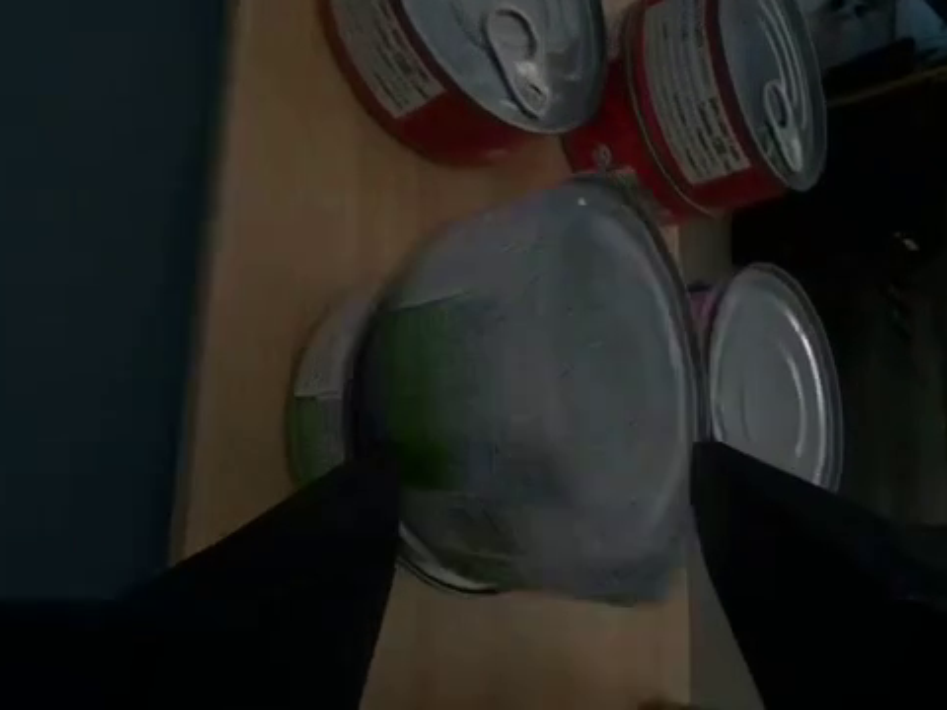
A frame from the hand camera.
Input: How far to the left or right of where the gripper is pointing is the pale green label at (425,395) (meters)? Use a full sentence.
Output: With respect to the gripper tips, the lateral displacement of the pale green label at (425,395) is 0.021 meters to the left.
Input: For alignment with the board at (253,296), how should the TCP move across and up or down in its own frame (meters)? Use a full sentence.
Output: Along its own axes, the gripper should go toward the board at (253,296) by 0.066 meters to the left and 0.015 meters up.
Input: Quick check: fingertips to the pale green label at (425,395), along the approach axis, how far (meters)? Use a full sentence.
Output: Depth-wise, along the approach, the pale green label at (425,395) lies in front of the fingers by 0.007 meters.
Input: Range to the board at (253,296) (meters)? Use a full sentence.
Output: The distance between the lens and the board at (253,296) is 0.155 meters.
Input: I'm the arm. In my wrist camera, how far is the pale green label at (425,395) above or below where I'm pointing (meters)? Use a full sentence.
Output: The up/down offset of the pale green label at (425,395) from the tool axis, in the tool frame, is 0.010 meters up.
